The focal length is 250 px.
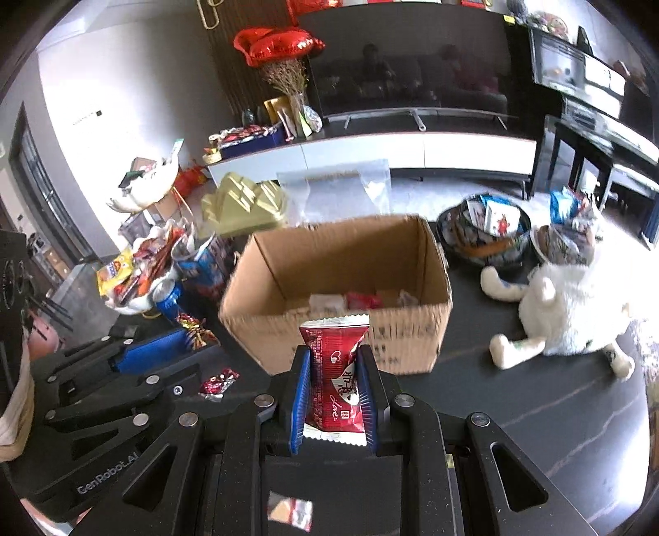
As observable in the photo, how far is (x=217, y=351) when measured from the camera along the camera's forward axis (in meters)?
0.13

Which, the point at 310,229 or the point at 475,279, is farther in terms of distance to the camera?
the point at 475,279

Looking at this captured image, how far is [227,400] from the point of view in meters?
0.34

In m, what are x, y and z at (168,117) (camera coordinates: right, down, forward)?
(-1.747, -1.760, 1.827)

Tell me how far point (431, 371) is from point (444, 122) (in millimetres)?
1372

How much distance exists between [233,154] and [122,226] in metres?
1.26

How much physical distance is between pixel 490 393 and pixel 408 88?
4.931 ft

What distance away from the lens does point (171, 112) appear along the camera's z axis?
184.5 cm

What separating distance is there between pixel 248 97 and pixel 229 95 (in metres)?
0.16

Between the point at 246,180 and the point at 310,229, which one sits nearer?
the point at 310,229

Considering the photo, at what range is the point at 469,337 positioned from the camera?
331 mm

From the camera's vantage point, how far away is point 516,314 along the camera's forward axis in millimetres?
332

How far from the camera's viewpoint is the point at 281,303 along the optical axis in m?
0.42

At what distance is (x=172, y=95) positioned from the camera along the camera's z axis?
1.76 metres

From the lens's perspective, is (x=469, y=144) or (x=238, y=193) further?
(x=469, y=144)

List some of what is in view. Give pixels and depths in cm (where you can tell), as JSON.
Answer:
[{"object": "red snack packet", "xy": [335, 378], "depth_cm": 10.8}, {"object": "table", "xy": [536, 413]}, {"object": "white plush toy", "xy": [563, 313]}, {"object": "dark snack bowl", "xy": [486, 231], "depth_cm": 37.5}, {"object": "box", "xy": [342, 280], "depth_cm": 39.1}, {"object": "small red-and-clear packet", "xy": [217, 384]}]

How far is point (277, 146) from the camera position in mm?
1230

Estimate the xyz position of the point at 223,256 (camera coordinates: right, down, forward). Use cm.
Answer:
(-19.8, -4.9, 42.4)
